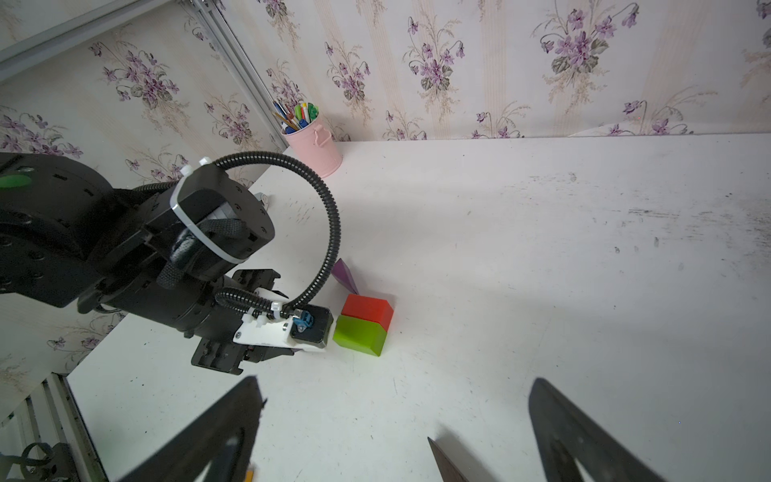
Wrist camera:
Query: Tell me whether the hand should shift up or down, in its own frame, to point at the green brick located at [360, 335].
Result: down
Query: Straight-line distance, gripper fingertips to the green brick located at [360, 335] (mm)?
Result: 242
